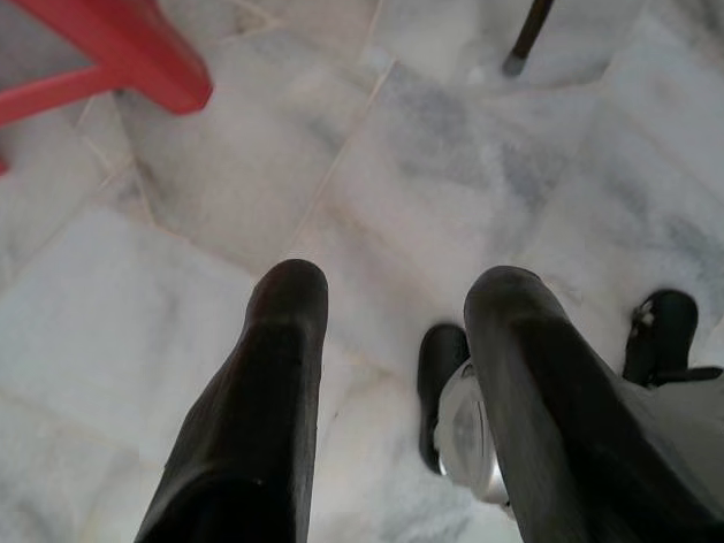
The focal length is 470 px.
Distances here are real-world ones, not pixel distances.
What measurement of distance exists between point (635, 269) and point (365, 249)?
14.47 inches

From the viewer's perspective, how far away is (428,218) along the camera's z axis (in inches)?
24.54

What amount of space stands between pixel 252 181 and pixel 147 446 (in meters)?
0.387

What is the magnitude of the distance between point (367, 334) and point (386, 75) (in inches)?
13.64

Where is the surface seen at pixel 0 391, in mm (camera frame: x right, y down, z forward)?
(-487, 162, 624)

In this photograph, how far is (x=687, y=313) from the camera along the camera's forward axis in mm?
590

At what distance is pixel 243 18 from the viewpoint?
61.6cm

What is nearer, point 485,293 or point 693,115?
point 485,293

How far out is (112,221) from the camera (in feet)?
2.034

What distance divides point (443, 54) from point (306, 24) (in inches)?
7.35

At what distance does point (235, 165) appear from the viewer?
24.41 inches

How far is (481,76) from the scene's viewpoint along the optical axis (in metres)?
0.618

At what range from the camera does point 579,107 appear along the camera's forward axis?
61.9cm

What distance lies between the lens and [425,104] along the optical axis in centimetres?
62.0

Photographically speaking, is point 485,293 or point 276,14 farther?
point 276,14

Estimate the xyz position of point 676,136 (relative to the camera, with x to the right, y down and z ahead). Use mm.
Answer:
(423, -182, 621)

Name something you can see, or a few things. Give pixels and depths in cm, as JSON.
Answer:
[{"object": "floor", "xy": [165, 307], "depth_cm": 62.3}]
